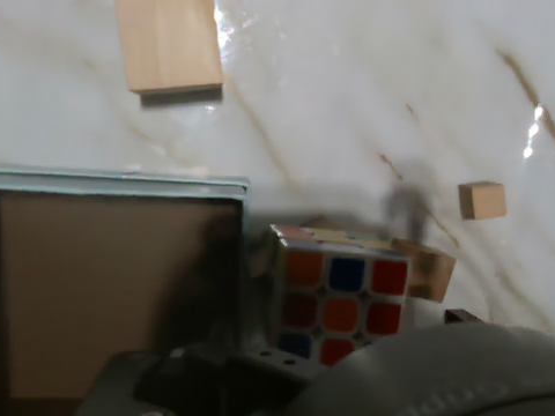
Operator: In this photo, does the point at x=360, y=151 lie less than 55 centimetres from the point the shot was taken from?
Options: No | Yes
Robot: Yes
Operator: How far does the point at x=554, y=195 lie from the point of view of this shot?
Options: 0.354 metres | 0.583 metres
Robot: 0.354 metres
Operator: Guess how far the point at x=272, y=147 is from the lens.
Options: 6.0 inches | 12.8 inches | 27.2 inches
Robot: 12.8 inches
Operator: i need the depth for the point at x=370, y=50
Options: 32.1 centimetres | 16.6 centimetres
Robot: 32.1 centimetres
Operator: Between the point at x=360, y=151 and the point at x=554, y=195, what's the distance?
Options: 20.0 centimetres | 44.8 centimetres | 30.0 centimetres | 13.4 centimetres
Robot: 13.4 centimetres
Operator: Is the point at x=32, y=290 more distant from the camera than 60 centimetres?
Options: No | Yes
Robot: No
